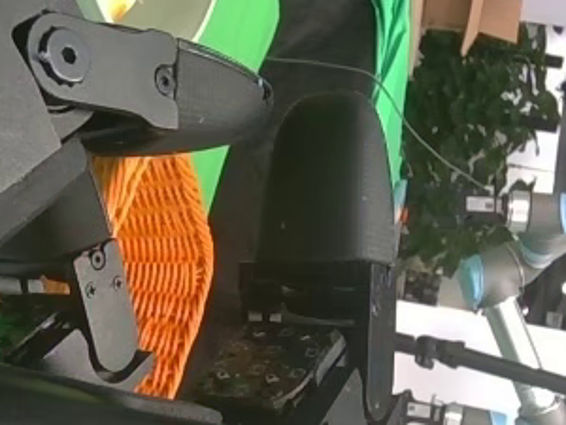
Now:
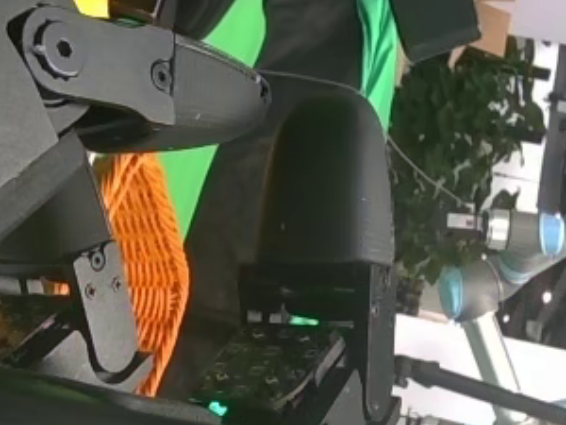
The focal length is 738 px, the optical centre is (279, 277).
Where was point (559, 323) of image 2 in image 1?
out of view
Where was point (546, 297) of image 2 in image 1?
[565, 288]
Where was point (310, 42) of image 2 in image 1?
[323, 28]
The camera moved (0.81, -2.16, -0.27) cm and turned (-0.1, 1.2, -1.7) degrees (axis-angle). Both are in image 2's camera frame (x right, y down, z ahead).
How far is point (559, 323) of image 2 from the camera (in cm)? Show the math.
Match in image 1: out of view, so can't triangulate
Depth ≈ 564.0 cm
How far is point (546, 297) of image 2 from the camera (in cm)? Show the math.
Match in image 1: (565, 288)
Lens distortion: small
Without the rotation = (565, 288) rotated by (0.1, -1.2, 1.7) degrees = (547, 295)
Parallax in y = 295 − 297 = -2 px, too small to triangulate
Depth ≈ 568.3 cm
